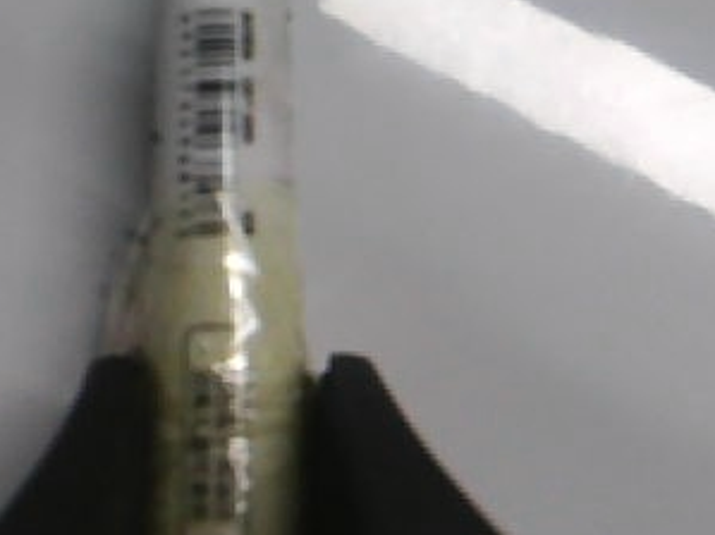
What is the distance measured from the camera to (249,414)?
10.6cm

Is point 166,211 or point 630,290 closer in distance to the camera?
point 166,211

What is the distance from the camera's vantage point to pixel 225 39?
0.377 ft

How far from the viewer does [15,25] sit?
0.144 m

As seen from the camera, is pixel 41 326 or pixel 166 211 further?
pixel 41 326

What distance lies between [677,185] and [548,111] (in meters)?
0.018

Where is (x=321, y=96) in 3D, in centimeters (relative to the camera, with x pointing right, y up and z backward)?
(-0.4, 2.2, -14.7)

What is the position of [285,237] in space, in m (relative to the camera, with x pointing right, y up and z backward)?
(-0.007, 0.003, -0.114)

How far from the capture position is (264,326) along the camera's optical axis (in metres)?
0.109

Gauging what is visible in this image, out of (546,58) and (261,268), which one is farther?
(546,58)

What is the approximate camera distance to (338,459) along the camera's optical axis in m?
0.097

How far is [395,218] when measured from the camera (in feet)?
0.476

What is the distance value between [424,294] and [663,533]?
0.126ft

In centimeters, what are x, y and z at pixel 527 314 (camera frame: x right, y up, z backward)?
(2.0, -0.5, -14.5)

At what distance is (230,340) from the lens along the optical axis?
107mm

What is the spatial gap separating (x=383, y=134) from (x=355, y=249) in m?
0.015

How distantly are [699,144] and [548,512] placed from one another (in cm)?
4.9

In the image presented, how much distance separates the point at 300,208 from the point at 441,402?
0.029m

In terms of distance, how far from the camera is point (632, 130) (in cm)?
15.0

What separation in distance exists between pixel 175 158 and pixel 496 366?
52 mm

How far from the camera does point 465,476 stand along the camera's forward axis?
0.474 feet
